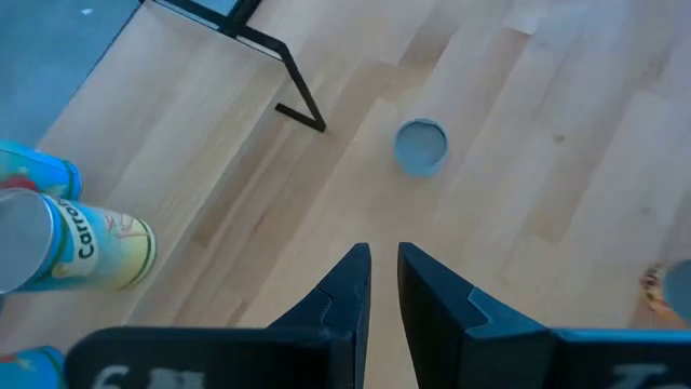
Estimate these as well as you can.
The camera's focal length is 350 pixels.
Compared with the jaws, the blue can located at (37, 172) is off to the left.
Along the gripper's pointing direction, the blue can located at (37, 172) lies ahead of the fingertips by 189 mm.
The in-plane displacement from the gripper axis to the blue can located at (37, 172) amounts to 278 mm to the left and 25 mm down.
